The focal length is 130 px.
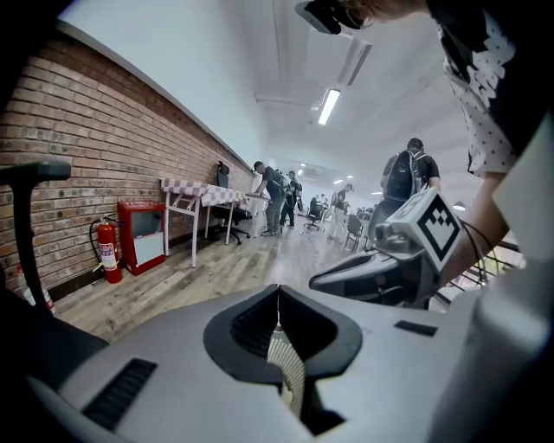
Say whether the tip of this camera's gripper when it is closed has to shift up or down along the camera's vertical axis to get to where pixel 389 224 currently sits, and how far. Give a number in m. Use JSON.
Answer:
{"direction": "up", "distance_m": 0.048}

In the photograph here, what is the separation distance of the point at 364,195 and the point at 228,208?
4.445 meters

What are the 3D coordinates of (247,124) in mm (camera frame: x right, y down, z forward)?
(-548, -1920, 2230)

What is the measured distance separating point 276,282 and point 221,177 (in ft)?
5.406

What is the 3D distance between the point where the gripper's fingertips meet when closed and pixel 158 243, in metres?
1.297

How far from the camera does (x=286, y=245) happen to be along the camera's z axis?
237.0 cm

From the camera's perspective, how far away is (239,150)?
7.462 feet

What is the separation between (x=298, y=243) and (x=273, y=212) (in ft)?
2.685

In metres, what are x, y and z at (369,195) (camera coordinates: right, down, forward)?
(3.295, -0.857, 3.953)

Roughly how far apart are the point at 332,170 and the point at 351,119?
5.453 feet

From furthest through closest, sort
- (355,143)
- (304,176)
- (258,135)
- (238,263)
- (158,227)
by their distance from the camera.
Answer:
(304,176), (355,143), (258,135), (238,263), (158,227)

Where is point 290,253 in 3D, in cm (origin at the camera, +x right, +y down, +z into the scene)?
(24.5, 52.5, 199.8)

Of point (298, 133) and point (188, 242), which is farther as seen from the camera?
point (298, 133)

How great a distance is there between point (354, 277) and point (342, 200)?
11.364 ft

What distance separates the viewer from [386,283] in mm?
103

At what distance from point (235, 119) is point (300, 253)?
2.470 meters

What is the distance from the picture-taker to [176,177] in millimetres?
1182

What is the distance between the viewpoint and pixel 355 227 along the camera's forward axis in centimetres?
275.7

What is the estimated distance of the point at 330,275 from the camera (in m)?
0.144

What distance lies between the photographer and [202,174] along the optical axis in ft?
5.298

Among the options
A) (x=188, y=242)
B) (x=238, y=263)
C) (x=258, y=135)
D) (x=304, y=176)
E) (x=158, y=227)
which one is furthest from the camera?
(x=304, y=176)

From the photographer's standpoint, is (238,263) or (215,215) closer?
(238,263)

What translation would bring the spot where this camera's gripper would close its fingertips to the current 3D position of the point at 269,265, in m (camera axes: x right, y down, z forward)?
(-0.069, 0.481, 1.400)

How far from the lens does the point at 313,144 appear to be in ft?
12.332

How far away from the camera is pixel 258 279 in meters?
1.195

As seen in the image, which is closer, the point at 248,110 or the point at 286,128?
the point at 248,110

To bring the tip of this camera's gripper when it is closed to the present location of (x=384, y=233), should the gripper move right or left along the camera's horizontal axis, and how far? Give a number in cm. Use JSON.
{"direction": "right", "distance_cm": 13.9}
